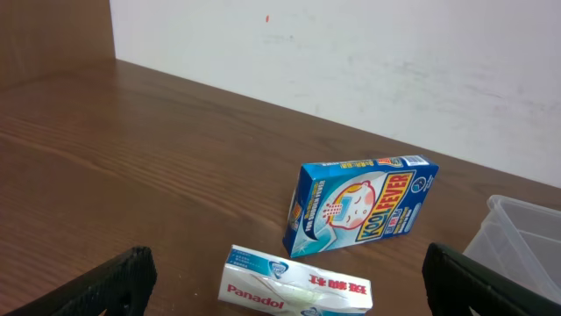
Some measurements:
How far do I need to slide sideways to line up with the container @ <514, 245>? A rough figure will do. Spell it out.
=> Right by eight inches
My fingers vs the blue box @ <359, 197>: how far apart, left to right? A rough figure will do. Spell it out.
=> Right by three inches
